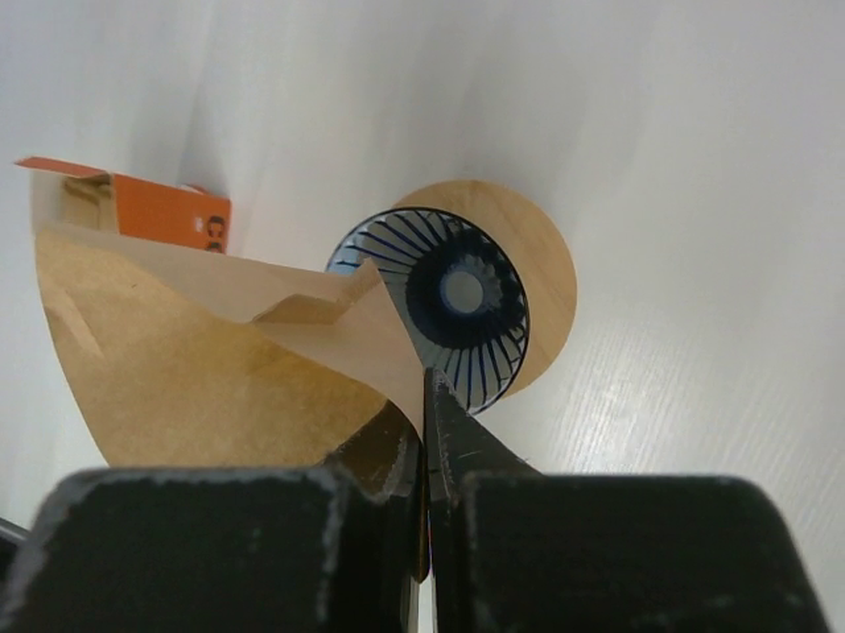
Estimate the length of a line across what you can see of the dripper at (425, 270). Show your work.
Physical size ≈ 9.3 cm
Edges: (371, 216), (521, 366)
Apparent size = √((521 − 371)² + (366 − 216)²) = 212 px
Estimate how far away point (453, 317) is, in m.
0.289
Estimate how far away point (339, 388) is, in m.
0.147
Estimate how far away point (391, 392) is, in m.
0.120
